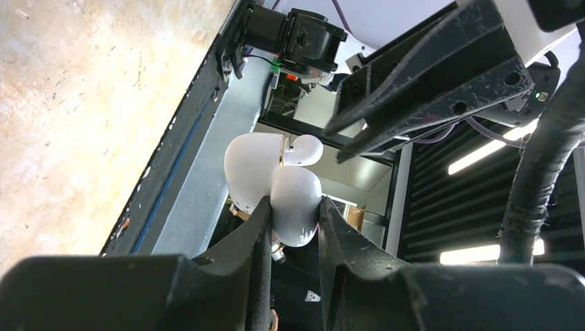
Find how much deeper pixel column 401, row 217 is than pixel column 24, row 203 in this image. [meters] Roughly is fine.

4.24

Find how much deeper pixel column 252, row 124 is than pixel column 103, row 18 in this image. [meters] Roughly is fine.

0.73

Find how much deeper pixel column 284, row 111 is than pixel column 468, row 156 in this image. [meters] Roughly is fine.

2.48

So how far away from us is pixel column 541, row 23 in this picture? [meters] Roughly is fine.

0.18

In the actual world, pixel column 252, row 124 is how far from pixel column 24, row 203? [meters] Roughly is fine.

0.76

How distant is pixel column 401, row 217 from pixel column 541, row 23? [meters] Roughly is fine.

4.54

